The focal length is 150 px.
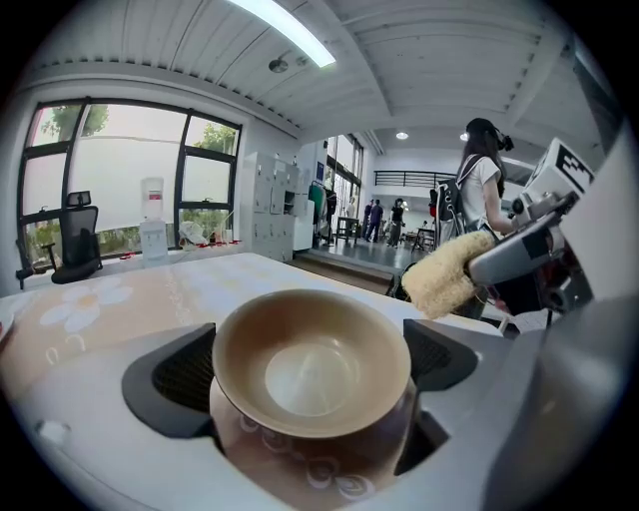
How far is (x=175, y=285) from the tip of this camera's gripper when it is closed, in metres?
0.256

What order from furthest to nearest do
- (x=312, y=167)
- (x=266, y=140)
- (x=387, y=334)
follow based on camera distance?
(x=312, y=167) > (x=266, y=140) > (x=387, y=334)

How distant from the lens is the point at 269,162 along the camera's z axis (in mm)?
2036

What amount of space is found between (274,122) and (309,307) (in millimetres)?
3307

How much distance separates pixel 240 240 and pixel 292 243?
0.934 m

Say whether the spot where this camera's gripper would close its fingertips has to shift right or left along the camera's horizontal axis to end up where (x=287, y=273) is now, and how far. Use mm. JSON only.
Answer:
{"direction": "left", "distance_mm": 66}

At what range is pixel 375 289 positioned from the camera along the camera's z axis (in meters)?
1.844

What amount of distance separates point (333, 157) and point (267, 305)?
524.5cm

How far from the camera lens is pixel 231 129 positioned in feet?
6.543

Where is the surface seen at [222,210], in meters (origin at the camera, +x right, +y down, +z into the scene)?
(-1.554, -0.726, 2.268)

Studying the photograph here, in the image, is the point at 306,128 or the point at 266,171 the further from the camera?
the point at 306,128

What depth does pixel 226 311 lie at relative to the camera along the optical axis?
0.548ft

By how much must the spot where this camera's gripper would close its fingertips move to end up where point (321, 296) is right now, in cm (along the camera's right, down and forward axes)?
(-0.2, -1.6, 1.4)

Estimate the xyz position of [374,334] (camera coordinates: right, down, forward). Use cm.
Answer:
(4.3, 5.9, 9.6)

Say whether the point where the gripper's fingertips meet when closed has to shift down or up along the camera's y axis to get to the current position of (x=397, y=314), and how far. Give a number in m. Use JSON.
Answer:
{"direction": "down", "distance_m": 0.033}

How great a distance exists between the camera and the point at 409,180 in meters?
5.029

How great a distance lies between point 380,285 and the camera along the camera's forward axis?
196.2cm

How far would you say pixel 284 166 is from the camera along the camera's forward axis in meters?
2.274

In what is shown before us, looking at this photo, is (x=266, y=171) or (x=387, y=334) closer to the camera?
(x=387, y=334)

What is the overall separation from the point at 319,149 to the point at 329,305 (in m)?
4.337

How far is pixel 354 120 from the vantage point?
2.069 metres

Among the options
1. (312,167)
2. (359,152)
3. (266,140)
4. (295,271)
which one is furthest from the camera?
(359,152)

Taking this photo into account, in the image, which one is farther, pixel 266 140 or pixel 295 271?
pixel 266 140

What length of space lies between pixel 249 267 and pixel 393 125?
2.848 m

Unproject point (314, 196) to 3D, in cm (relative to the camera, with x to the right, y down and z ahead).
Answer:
(-0.7, -127.6, 324.9)

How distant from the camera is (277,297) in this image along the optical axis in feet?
0.389

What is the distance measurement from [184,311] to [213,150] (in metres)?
2.878
